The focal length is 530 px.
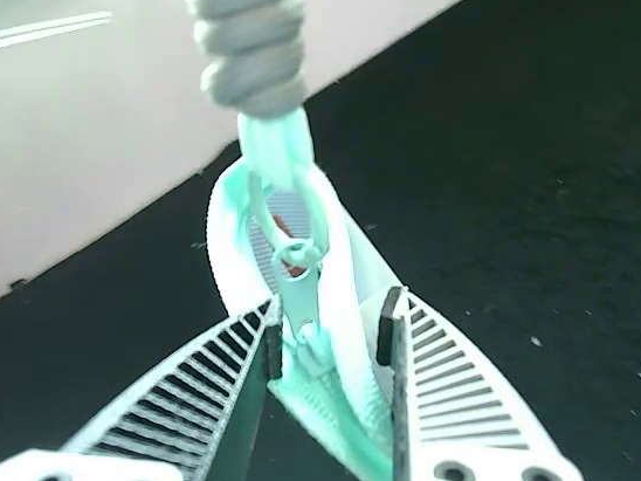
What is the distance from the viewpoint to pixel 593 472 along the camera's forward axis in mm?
271

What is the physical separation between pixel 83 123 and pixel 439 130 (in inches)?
15.54

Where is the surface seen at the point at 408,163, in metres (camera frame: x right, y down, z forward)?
(0.074, -0.065, 0.441)

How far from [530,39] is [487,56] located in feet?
0.12

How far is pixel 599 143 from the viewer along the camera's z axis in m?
0.37

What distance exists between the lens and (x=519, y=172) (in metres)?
0.38

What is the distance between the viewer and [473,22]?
0.49 metres

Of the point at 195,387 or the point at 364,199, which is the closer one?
the point at 195,387

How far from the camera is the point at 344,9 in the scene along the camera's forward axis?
568 millimetres

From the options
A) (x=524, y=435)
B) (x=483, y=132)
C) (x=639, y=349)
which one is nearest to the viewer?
(x=524, y=435)

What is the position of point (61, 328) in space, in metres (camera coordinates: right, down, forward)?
(-0.275, 0.093, 0.572)

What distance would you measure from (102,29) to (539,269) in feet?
1.52

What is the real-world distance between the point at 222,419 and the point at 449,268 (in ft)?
0.97

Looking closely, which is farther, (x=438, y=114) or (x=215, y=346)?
(x=438, y=114)

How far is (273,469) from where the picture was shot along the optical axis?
1.186 ft

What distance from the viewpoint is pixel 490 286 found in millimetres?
349

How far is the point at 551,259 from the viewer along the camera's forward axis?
0.34m

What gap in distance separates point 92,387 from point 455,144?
1.288ft

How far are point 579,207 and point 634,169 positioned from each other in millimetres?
43

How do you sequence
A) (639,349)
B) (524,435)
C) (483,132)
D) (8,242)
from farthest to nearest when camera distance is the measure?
(8,242) > (483,132) > (639,349) > (524,435)

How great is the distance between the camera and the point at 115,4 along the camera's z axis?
512 millimetres

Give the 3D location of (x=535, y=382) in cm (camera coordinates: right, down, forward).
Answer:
(12.5, 8.2, 30.7)

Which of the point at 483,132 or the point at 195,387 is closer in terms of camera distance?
the point at 195,387
